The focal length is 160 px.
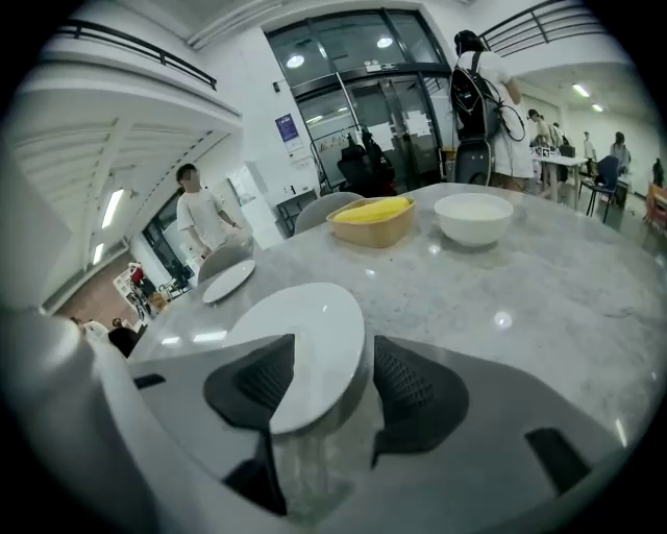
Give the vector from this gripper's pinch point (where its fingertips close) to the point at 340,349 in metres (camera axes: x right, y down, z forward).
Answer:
(0.013, 0.020, 0.011)

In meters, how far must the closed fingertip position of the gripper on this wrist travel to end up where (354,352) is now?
0.030

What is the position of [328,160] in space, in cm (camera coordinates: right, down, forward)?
(-7.8, -185.7, 261.5)

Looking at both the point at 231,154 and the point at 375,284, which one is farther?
the point at 231,154

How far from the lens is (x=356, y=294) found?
0.584ft

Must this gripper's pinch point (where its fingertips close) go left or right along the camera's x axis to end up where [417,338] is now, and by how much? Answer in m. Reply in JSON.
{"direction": "right", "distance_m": 0.075}

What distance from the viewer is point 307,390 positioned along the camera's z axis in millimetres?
96

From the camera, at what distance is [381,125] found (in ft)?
7.887

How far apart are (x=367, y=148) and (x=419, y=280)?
8.727 feet

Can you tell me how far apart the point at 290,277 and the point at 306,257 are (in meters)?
0.062

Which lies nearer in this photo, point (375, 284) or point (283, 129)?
point (375, 284)

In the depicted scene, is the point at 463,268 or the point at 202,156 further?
the point at 202,156

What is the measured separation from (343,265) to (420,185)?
366.1cm

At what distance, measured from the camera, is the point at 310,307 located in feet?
0.514

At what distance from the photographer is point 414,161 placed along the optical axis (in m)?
2.700

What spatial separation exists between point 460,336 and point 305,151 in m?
3.129

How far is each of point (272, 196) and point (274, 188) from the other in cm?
16.7

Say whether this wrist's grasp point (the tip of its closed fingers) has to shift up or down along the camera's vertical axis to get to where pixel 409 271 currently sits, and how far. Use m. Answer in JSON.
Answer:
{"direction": "up", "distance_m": 0.039}

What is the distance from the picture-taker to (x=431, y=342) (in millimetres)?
102

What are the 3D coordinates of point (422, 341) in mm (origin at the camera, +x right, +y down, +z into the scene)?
(71, 65, 106)

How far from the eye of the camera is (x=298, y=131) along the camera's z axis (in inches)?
88.90

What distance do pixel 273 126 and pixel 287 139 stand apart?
0.355m

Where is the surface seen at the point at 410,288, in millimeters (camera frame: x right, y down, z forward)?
(82, 30, 156)

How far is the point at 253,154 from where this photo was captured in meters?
2.395

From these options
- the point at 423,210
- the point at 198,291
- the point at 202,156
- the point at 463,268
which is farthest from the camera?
the point at 202,156

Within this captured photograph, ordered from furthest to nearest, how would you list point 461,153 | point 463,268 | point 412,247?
point 461,153, point 412,247, point 463,268

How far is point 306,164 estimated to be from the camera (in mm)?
2550
